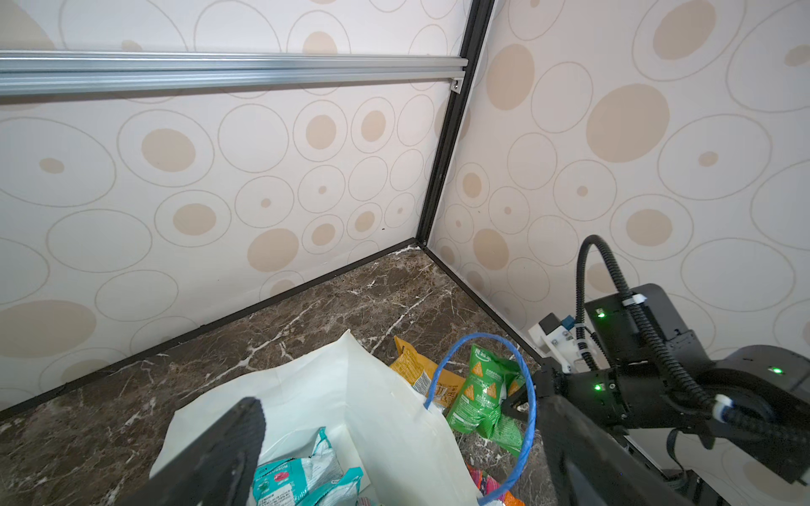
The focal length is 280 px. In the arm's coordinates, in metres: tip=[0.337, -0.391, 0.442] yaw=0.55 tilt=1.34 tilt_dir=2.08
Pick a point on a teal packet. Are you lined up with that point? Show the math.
Teal packet: at (285, 478)
Spot straight below the gripper: below the picture
Gap right in the picture ~ -0.090 m
Gap up in the picture ~ 0.068 m
Picture right, in the arm's axes = (cos(yaw), sin(yaw)) = (cos(0.55), sin(0.55)) = (0.853, 0.523)
Picture up, in the arm's axes = (-sin(yaw), cos(yaw)) = (-0.523, 0.853)
Move = gap right * picture right + gap up * picture up = -0.090 * (0.853, 0.523) + 0.068 * (-0.523, 0.853) = (-0.112, 0.011) m
New position = tip + move = (0.337, -0.391) + (-0.112, 0.011) = (0.225, -0.380) m
Distance to move = sqrt((-0.112)**2 + 0.011**2) = 0.113 m
Lined up (within 0.02 m)? 0.113 >= 0.02, so no
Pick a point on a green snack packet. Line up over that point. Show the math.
Green snack packet: at (473, 412)
Spot straight below the gripper: below the picture
Gap right in the picture ~ 0.160 m
Gap up in the picture ~ 0.132 m
Picture right, in the arm's axes = (cos(yaw), sin(yaw)) = (cos(0.55), sin(0.55)) = (0.853, 0.523)
Picture up, in the arm's axes = (-sin(yaw), cos(yaw)) = (-0.523, 0.853)
Move = gap right * picture right + gap up * picture up = 0.160 * (0.853, 0.523) + 0.132 * (-0.523, 0.853) = (0.067, 0.196) m
New position = tip + move = (0.337, -0.391) + (0.067, 0.196) = (0.404, -0.195) m
Distance to move = sqrt(0.067**2 + 0.196**2) = 0.207 m
Lined up to begin with (within 0.02 m)? 0.207 >= 0.02, so no
